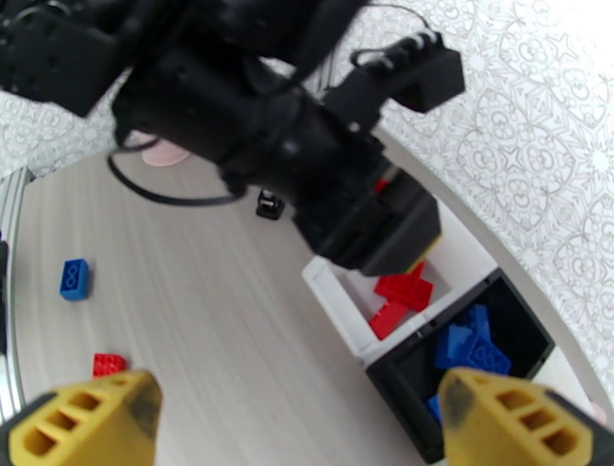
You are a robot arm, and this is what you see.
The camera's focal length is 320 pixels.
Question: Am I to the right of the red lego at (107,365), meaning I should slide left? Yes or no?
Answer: yes

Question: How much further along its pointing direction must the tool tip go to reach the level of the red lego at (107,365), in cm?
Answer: 10.9

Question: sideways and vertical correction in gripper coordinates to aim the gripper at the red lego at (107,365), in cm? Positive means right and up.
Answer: [-19.8, -14.5]

